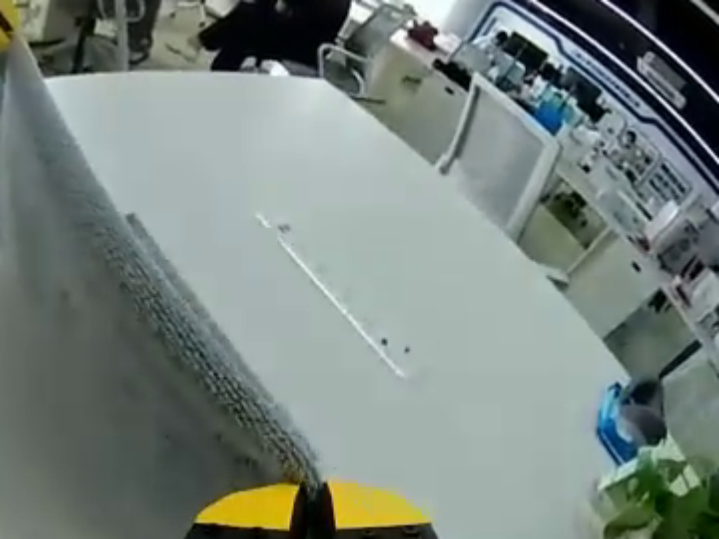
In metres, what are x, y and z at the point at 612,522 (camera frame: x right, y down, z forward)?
(0.352, 0.321, 0.414)

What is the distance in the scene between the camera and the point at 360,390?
42.9cm

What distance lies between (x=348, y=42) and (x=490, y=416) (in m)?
2.352

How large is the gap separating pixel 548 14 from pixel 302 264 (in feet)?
23.218

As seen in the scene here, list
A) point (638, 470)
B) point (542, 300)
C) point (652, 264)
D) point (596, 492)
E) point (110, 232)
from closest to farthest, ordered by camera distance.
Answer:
1. point (110, 232)
2. point (638, 470)
3. point (596, 492)
4. point (542, 300)
5. point (652, 264)

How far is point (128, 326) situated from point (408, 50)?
3.130 meters

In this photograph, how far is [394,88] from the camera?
337.1cm

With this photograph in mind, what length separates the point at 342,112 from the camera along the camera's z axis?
0.999 metres

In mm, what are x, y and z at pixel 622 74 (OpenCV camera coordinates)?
(4228, -3072, 5198)

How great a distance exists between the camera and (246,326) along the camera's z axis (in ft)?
1.344

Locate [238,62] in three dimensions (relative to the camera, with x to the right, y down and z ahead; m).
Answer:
(-0.653, -1.202, 2.152)

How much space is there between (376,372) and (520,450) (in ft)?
0.763

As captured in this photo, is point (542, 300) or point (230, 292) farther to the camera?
point (542, 300)

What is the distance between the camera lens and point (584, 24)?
5.129 meters

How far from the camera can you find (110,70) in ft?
5.950

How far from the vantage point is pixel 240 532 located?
2.95 inches

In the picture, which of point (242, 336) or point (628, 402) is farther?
point (628, 402)

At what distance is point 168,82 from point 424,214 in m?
0.560

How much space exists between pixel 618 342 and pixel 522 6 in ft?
17.950

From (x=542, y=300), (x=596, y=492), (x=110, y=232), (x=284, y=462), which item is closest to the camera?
(x=284, y=462)

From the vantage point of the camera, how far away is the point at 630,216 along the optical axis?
101.58 inches

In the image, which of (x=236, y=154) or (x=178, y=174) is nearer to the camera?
(x=178, y=174)

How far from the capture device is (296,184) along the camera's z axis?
2.129 ft
